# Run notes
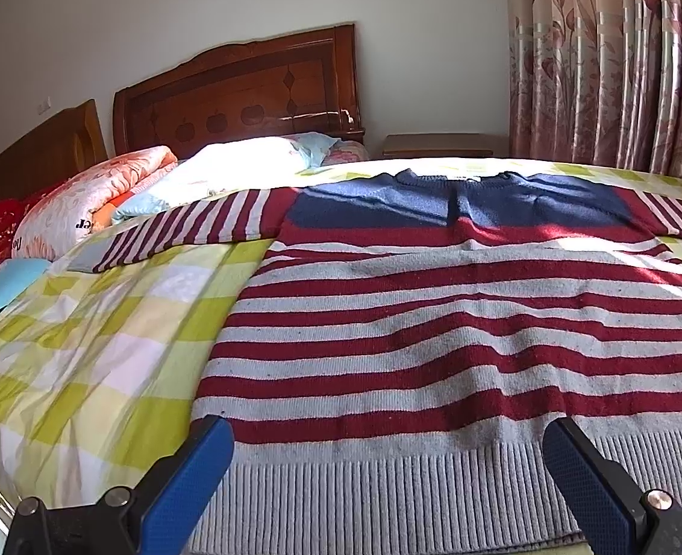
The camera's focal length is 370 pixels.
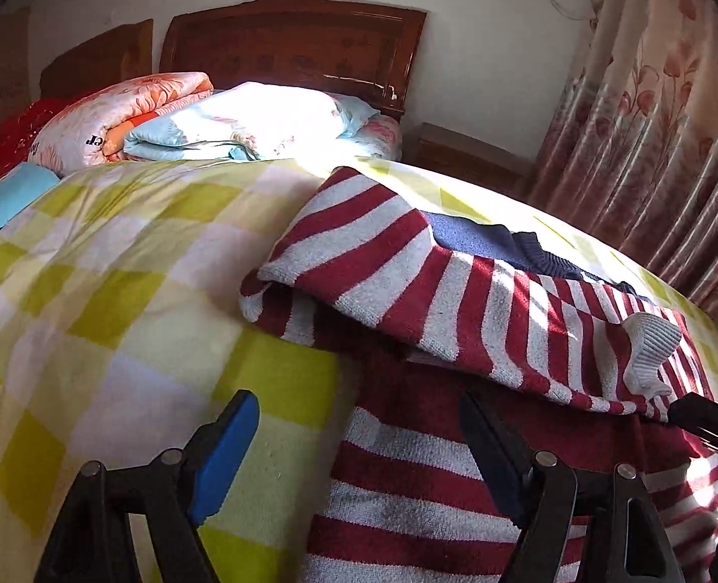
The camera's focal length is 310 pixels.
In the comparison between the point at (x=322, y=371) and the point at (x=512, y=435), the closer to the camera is the point at (x=512, y=435).
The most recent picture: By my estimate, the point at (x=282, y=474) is 0.107 m from the camera.
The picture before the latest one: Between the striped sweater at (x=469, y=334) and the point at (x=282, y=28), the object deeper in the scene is the point at (x=282, y=28).
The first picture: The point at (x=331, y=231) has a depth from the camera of 0.371 m.
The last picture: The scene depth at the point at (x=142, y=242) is 0.178 m.
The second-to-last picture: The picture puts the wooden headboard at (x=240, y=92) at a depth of 1.671 m.
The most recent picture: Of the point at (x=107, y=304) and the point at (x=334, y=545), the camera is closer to the point at (x=334, y=545).
